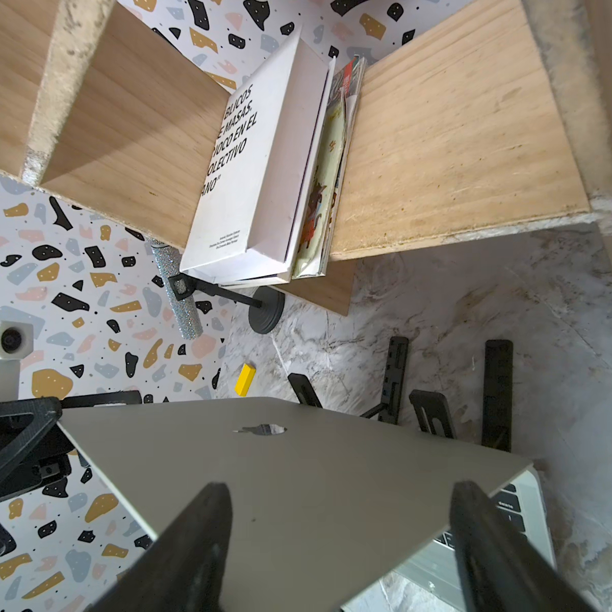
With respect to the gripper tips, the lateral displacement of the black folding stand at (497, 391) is 17.0 centimeters to the right.
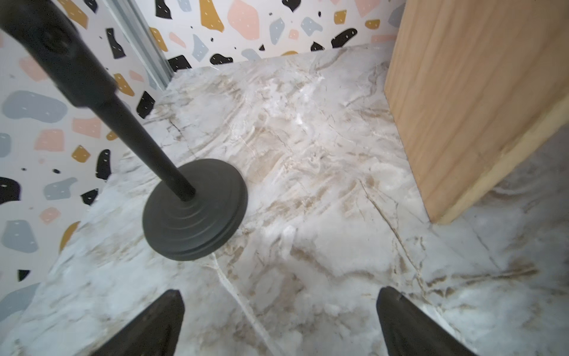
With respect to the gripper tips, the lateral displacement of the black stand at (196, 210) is 8.7 centimeters to the left.
